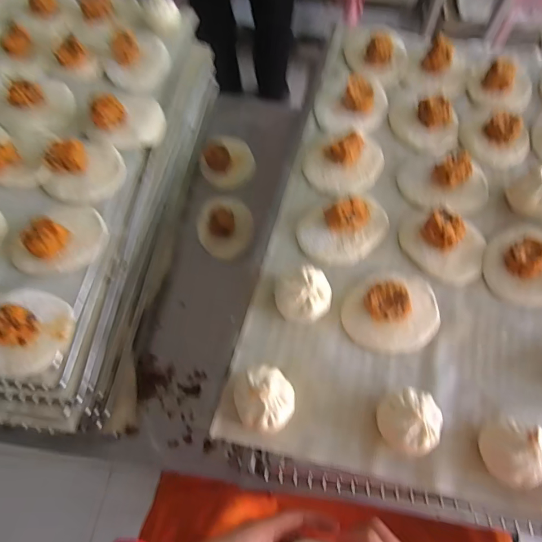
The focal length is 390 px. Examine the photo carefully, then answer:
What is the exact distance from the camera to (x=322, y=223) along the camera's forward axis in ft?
1.45

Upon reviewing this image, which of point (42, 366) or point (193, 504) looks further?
point (193, 504)

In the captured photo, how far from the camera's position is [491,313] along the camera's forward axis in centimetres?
39.5

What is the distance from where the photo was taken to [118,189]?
1.703 ft

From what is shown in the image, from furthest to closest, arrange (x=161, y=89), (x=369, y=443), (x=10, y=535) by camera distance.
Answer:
(x=10, y=535)
(x=161, y=89)
(x=369, y=443)

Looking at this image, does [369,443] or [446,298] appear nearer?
[369,443]

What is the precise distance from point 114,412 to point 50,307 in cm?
14.3

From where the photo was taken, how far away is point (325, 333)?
0.39 m

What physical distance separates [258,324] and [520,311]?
279mm

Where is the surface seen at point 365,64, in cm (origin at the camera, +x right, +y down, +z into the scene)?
(13.4, -28.6, 55.7)

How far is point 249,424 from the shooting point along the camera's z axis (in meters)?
0.33

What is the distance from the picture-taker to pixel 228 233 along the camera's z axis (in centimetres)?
58.9

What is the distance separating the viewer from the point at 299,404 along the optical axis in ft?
1.19

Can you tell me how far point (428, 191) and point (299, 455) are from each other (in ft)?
1.08

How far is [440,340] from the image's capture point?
384mm

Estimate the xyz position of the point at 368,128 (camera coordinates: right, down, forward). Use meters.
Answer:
(0.129, -0.186, 0.519)

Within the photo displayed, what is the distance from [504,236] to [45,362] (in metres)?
0.52

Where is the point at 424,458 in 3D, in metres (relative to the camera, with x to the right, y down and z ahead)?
(0.139, 0.169, 0.333)

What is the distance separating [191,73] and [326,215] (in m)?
0.38

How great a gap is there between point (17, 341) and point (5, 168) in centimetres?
23.5

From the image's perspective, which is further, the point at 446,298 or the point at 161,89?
the point at 161,89

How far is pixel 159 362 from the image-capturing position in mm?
524

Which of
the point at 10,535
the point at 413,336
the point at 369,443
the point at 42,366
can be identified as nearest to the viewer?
the point at 369,443
